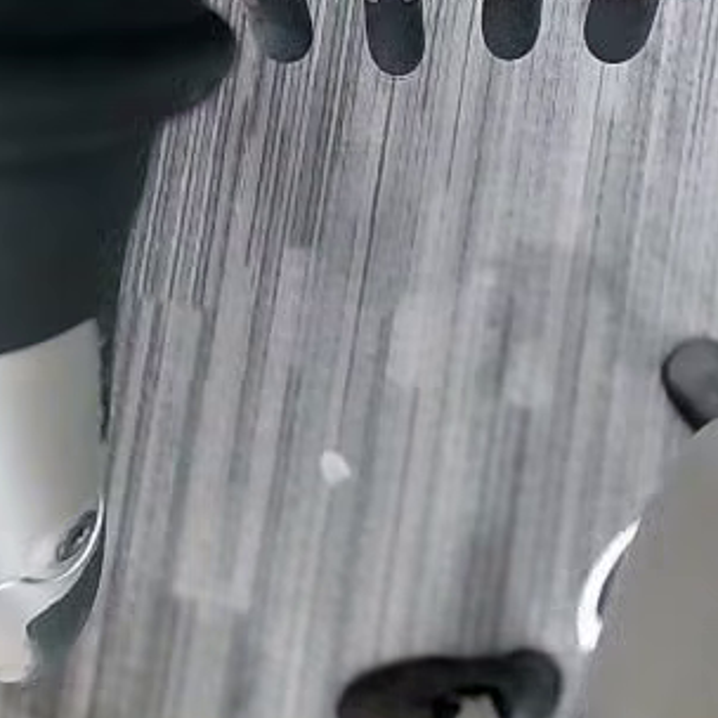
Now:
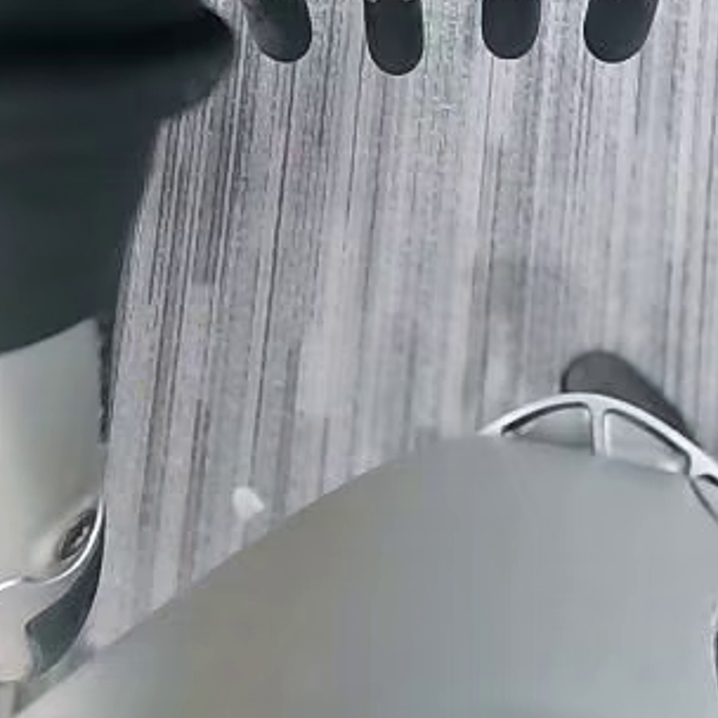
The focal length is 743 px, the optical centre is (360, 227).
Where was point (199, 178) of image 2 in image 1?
[300, 140]
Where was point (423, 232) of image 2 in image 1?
[525, 206]
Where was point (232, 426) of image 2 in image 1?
[321, 390]
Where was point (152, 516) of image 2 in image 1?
[240, 472]
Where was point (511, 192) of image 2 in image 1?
[620, 168]
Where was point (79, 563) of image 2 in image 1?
on the gripper
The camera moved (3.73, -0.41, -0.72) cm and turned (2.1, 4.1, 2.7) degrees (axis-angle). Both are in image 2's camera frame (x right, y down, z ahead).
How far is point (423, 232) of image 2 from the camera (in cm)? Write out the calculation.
Match in image 1: (525, 206)
Lens distortion: small
Without the rotation = (525, 206) rotated by (-2.1, -4.1, -2.7) degrees = (469, 227)
Shift in x = 469 - 423 = 46 px
Pixels from centre = 469 - 360 = 109 px
Depth = (focal length * move right - pixels from centre * move ahead) / shift = (743 * 3.73 - 109 * (-0.72)) / 46 = (2771.39 - (-78.48)) / 46 = 2849.87 / 46 = 62.0 cm
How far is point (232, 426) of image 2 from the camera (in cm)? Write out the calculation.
Match in image 1: (321, 390)
Lens distortion: small
Without the rotation = (321, 390) rotated by (-2.1, -4.1, -2.7) degrees = (275, 423)
Shift in x = 275 - 232 = 43 px
Pixels from centre = 275 - 360 = -85 px
Depth = (focal length * move right - pixels from centre * move ahead) / shift = (743 * 3.73 - (-85) * (-0.72)) / 43 = (2771.39 - 61.2) / 43 = 2710.19 / 43 = 63.0 cm
